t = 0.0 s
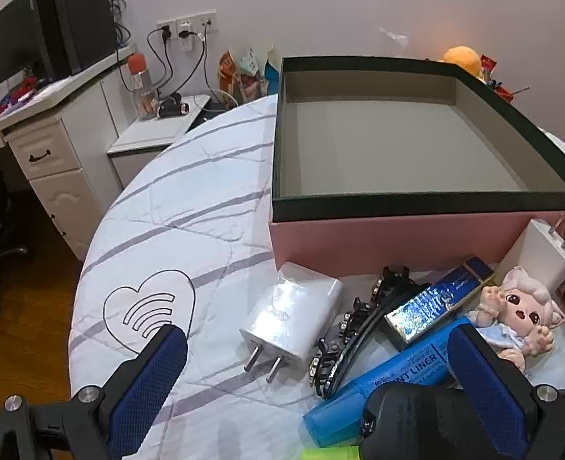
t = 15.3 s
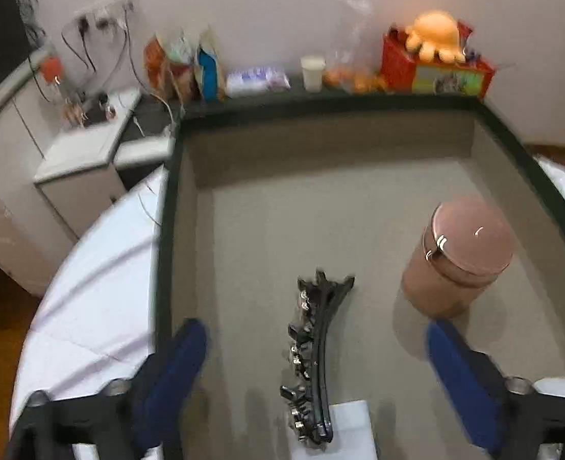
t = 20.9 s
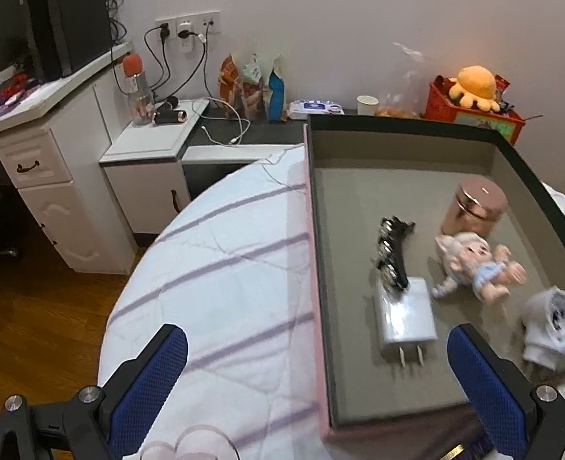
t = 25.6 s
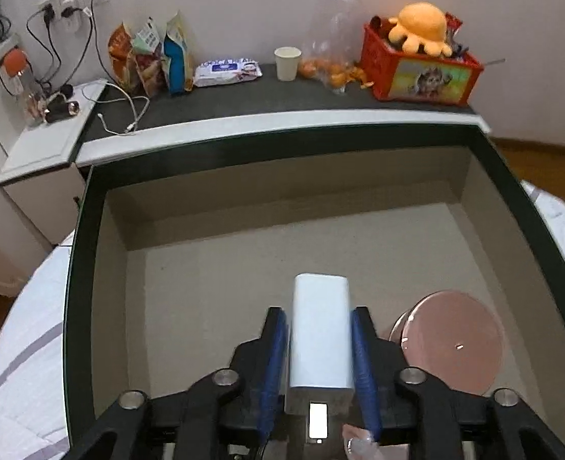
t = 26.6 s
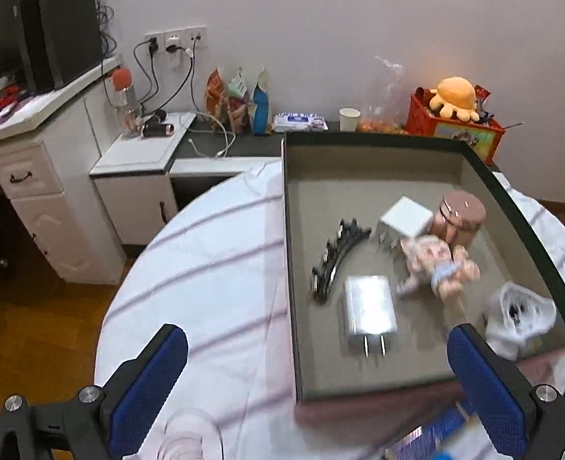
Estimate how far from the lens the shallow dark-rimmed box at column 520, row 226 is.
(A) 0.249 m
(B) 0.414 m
A

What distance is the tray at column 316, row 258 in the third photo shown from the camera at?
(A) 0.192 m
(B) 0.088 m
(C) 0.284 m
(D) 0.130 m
A

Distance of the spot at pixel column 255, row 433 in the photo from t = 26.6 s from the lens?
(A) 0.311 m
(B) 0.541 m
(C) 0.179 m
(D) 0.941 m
C

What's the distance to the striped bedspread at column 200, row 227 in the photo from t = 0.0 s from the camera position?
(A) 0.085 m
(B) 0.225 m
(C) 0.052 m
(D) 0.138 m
B

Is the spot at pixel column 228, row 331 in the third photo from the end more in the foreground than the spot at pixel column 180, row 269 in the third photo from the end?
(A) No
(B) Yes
B

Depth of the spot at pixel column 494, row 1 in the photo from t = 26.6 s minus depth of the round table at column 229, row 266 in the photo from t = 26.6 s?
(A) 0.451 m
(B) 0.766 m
A

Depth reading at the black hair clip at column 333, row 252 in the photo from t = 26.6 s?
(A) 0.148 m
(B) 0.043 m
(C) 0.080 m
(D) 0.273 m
D

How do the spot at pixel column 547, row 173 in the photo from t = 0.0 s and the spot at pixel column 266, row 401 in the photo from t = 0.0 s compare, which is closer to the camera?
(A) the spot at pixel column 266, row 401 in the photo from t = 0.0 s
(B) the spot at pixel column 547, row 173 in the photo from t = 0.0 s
A

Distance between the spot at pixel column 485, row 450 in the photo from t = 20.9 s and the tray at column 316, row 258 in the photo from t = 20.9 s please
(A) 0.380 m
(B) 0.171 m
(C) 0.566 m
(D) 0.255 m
B

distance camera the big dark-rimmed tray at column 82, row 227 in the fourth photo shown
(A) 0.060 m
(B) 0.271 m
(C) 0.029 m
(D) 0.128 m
D

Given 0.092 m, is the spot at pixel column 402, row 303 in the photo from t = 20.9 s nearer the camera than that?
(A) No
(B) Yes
A

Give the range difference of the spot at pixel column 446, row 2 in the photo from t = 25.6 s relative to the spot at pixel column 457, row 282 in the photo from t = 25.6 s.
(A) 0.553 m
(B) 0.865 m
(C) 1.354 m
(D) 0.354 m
A

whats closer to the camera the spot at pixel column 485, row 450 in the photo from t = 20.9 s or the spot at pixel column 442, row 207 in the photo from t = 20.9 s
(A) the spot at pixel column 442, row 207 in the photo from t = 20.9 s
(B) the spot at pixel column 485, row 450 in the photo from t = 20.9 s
B

